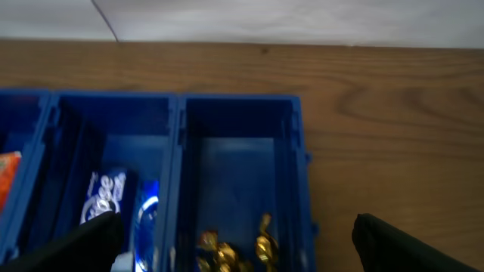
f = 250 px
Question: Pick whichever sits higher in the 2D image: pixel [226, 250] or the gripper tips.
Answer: the gripper tips

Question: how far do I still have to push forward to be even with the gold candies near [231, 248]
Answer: 7.6cm

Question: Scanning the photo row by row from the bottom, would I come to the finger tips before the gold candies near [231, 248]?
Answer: no

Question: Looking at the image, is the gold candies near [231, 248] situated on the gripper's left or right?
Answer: left

